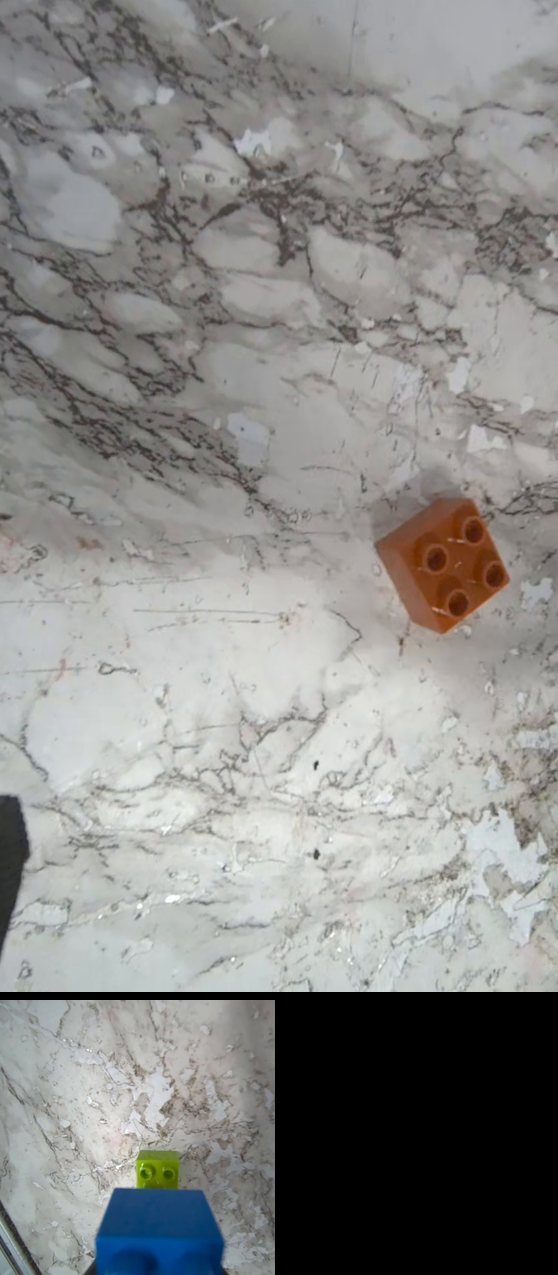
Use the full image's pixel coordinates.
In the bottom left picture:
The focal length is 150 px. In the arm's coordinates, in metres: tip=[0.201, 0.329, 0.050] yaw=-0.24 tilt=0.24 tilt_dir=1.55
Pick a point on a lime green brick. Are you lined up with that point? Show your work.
Lime green brick: at (157, 1170)
Spot straight below the gripper: (154, 1185)
Error right in the image ~ 0.003 m
Error up in the image ~ 0.024 m
Image right, in the arm's axes = (cos(yaw), sin(yaw)) = (cos(-0.24), sin(-0.24)) = (0.971, -0.238)
Image up, in the arm's axes = (-sin(yaw), cos(yaw)) = (0.238, 0.971)
Move = error right * image right + error up * image up = 0.003 * (0.971, -0.238) + 0.024 * (0.238, 0.971) = (0.009, 0.023) m
New position = tip + move = (0.201, 0.329) + (0.009, 0.023) = (0.210, 0.352) m
Length of the move = sqrt(0.009**2 + 0.023**2) = 0.025 m
Lined up (within 0.02 m)? 0.025 >= 0.02, so no
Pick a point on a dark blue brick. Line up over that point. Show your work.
Dark blue brick: at (159, 1229)
Spot straight below the gripper: (154, 1185)
Error right in the image ~ 0.004 m
Error up in the image ~ 0.026 m, after correcting for the viewing angle (in raw pixels, the point is below the landing spot)
Image right, in the arm's axes = (cos(yaw), sin(yaw)) = (cos(-0.24), sin(-0.24)) = (0.971, -0.238)
Image up, in the arm's axes = (-sin(yaw), cos(yaw)) = (0.238, 0.971)
Move = error right * image right + error up * image up = 0.004 * (0.971, -0.238) + 0.026 * (0.238, 0.971) = (0.010, 0.024) m
New position = tip + move = (0.201, 0.329) + (0.010, 0.024) = (0.211, 0.353) m
Length of the move = sqrt(0.010**2 + 0.024**2) = 0.026 m
Lined up to begin with (within 0.02 m)? 0.026 >= 0.02, so no
